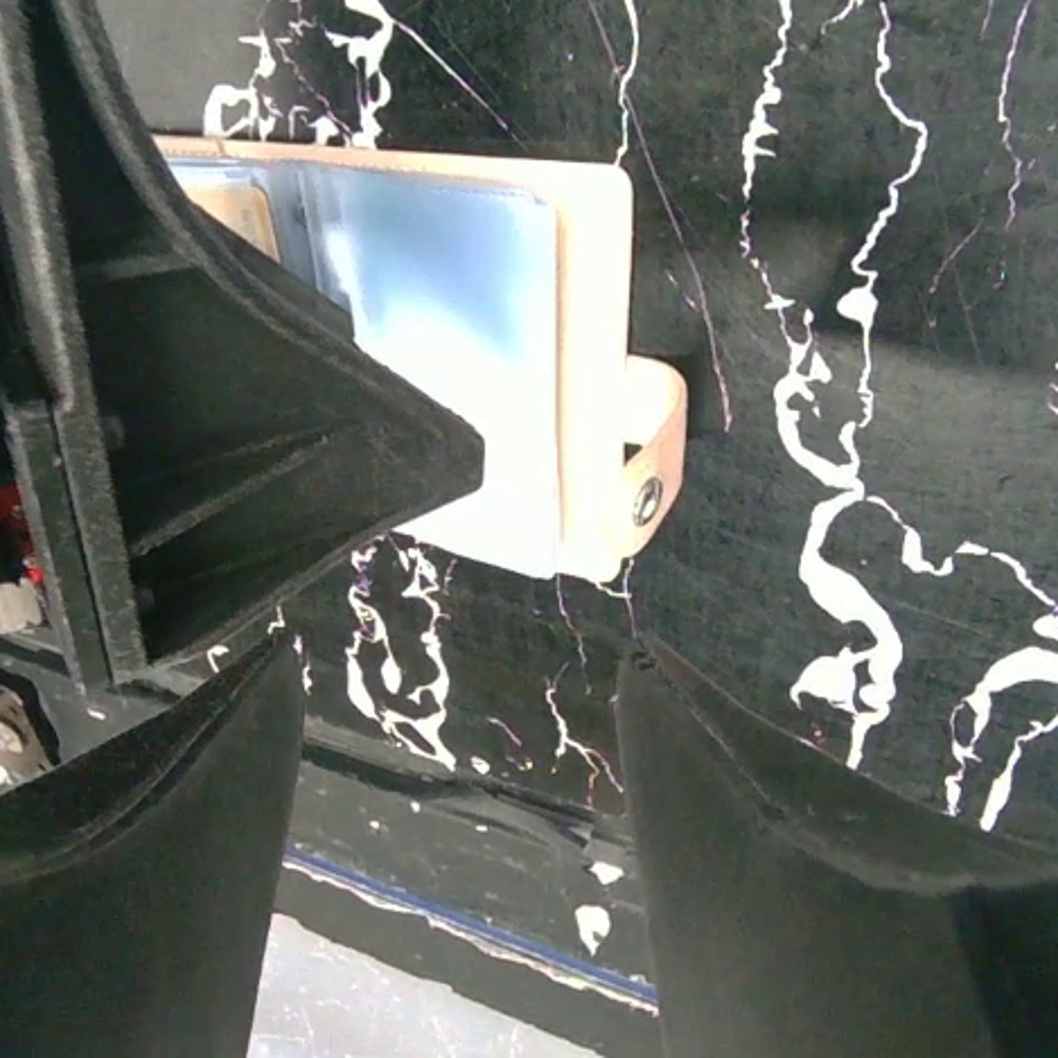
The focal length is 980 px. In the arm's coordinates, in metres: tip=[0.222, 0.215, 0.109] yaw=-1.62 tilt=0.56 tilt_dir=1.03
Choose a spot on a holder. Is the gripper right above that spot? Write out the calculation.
Holder: pixel (594, 357)
Spot straight below the gripper: (657, 399)
Offset right in the picture ≈ -0.015 m
Offset up in the picture ≈ 0.007 m
Picture right, in the arm's axes = (cos(yaw), sin(yaw)) = (cos(-1.62), sin(-1.62)) = (-0.049, -0.999)
Picture up, in the arm's axes = (-sin(yaw), cos(yaw)) = (0.999, -0.049)
Move = offset right * picture right + offset up * picture up = -0.015 * (-0.049, -0.999) + 0.007 * (0.999, -0.049) = (0.008, 0.015) m
New position = tip + move = (0.222, 0.215) + (0.008, 0.015) = (0.230, 0.230) m
Length of the move = sqrt(0.008^2 + 0.015^2) = 0.017 m
Lined up (within 0.02 m)? 0.017 < 0.02, so yes
